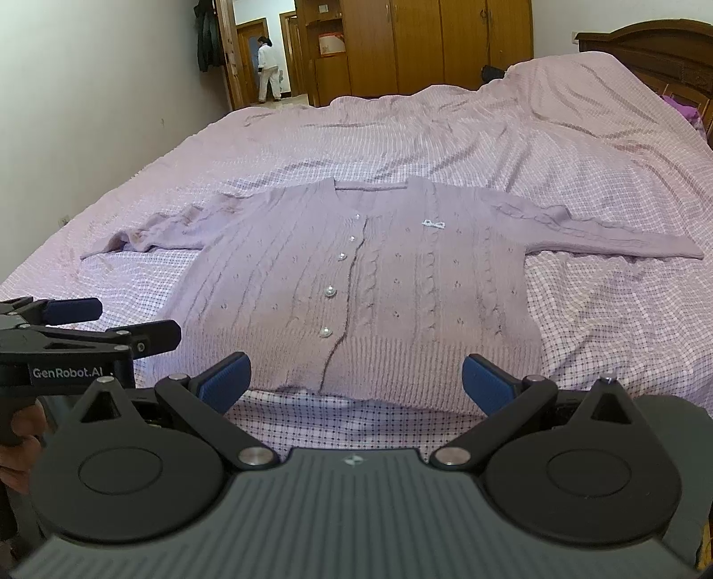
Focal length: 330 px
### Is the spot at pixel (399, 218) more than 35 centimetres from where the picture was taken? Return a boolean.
true

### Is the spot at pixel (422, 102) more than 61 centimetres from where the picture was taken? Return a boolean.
true

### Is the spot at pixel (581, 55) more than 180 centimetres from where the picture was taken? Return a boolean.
false

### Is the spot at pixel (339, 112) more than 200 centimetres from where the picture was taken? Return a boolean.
false

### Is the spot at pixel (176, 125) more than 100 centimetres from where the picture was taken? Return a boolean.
true

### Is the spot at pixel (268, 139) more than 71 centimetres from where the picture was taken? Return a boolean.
true

